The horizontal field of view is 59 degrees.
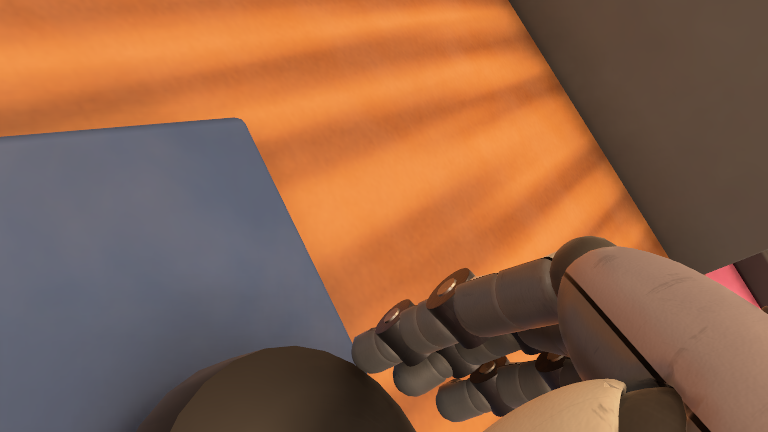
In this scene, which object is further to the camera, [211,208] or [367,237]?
[367,237]

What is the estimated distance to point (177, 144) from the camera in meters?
0.21

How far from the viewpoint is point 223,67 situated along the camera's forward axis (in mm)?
275

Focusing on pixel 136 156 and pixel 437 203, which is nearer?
pixel 136 156

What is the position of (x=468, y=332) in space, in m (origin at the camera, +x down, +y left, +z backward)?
(0.026, -0.019, -0.150)

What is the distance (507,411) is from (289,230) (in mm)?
92

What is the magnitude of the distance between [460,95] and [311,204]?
17.3 cm

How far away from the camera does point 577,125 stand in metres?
0.54

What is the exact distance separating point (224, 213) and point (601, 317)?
13.9 centimetres

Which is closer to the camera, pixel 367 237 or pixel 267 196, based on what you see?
pixel 267 196

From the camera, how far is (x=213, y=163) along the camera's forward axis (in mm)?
214

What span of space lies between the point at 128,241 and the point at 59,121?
0.06 metres

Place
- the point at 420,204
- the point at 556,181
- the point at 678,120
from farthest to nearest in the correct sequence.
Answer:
1. the point at 678,120
2. the point at 556,181
3. the point at 420,204

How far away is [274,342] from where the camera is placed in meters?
0.20

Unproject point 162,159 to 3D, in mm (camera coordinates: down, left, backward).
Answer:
(-17, 66, -200)

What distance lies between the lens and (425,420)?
267 millimetres

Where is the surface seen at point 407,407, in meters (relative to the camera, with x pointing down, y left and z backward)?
(0.075, -0.009, -0.263)

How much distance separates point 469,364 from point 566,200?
0.30 m

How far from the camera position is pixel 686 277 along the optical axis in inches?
3.76

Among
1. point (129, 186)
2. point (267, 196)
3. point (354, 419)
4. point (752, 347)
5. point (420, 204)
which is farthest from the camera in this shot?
point (420, 204)

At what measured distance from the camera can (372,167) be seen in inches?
12.47

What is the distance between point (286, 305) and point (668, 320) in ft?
0.46

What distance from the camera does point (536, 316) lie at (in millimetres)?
129
